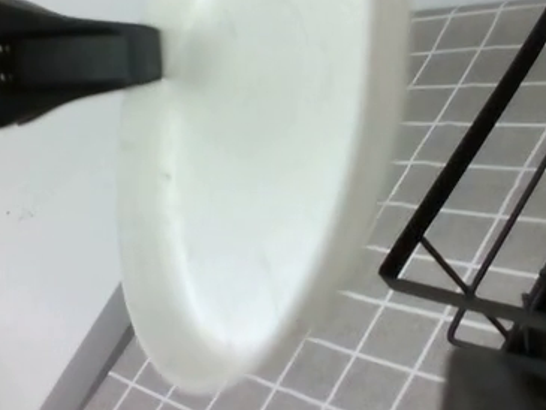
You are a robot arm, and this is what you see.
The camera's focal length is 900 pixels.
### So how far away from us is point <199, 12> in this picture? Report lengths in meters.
0.349

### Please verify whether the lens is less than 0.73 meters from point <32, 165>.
Nope.

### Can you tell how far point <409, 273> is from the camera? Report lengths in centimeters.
61.4

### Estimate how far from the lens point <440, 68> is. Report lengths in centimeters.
74.3

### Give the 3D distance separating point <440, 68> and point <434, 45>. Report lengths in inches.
1.4

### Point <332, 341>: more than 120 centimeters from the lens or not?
Nope.

